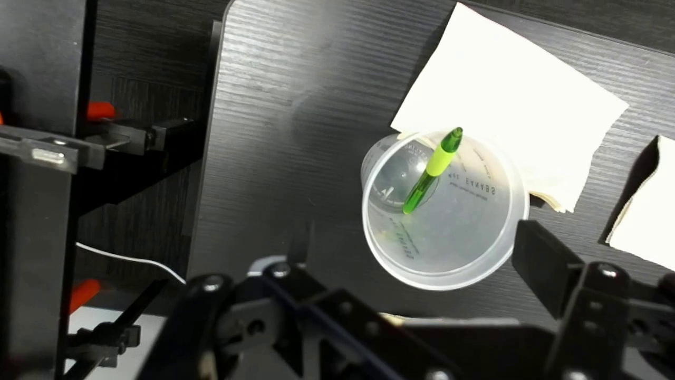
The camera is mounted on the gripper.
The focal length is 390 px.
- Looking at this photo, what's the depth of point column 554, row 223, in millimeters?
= 336
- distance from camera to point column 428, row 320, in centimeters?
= 34.5
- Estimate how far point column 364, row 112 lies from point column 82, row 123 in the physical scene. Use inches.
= 8.2
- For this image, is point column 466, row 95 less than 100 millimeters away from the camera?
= no
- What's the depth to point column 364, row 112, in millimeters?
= 304
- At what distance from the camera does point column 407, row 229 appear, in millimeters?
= 289
